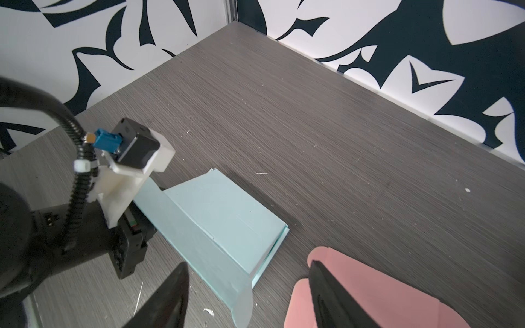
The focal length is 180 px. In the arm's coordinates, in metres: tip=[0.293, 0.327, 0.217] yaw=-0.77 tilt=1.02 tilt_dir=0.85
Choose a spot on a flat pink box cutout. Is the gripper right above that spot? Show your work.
Flat pink box cutout: at (369, 298)
Going straight down, the gripper lands at: (258, 281)
Offset right in the image ≈ 0.152 m
Offset up in the image ≈ -0.020 m
Image right, in the arm's axes = (cos(yaw), sin(yaw)) = (cos(-0.77), sin(-0.77)) = (0.718, -0.696)
Image up, in the arm's axes = (-sin(yaw), cos(yaw)) = (0.696, 0.718)
Move = offset right × image right + offset up × image up = 0.152 × (0.718, -0.696) + (-0.020) × (0.696, 0.718) = (0.095, -0.120) m
Goal = tip + move = (0.293, 0.327) + (0.095, -0.120) = (0.388, 0.207) m
Length of the move = √(0.095² + (-0.120)²) = 0.153 m
Lined up (within 0.02 m)? 0.153 ≥ 0.02, so no
